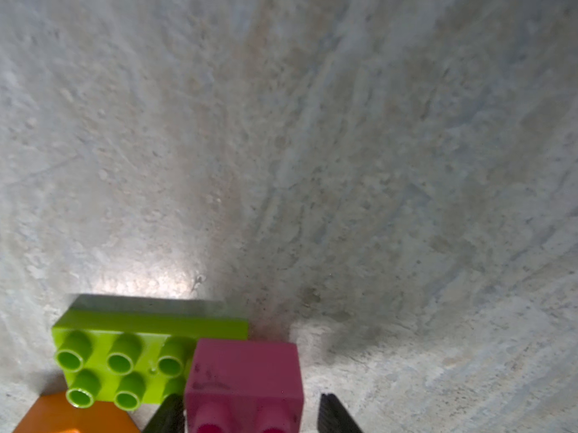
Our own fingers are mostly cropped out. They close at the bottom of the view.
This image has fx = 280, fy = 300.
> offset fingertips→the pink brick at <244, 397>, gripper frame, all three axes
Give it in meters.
left: 0.001 m, up: 0.022 m and back: 0.012 m
